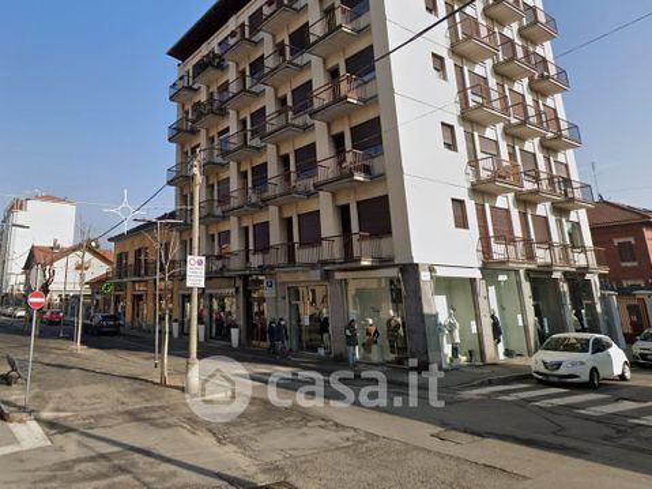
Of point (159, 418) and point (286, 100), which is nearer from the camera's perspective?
point (159, 418)

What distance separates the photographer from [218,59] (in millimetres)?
27692

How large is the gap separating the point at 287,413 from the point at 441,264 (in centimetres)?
1032

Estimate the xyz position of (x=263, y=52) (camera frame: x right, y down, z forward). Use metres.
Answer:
(-3.80, -11.58, 24.97)

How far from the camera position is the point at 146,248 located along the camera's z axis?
34.2m

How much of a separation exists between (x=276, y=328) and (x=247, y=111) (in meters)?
14.1

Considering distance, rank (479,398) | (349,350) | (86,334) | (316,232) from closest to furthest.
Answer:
1. (479,398)
2. (349,350)
3. (316,232)
4. (86,334)

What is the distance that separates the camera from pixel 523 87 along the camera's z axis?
24842 millimetres

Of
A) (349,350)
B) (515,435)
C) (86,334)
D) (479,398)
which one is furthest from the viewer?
(86,334)

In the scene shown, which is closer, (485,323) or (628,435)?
(628,435)

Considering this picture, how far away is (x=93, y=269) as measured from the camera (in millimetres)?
64772

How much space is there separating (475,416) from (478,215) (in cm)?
1246

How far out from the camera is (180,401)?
10078 mm

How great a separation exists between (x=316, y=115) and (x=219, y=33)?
14791 millimetres

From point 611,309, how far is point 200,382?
972 inches

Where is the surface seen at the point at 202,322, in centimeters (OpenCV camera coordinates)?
(-805, 504, 2671)

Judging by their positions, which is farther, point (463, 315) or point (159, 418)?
point (463, 315)

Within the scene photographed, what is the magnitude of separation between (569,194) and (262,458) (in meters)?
24.8

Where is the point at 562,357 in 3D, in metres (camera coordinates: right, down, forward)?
(7.19, 3.44, 12.83)

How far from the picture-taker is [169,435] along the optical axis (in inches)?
297

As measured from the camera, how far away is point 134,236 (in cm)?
3630

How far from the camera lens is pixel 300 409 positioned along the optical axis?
30.8 feet

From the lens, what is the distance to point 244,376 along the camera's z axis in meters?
13.7
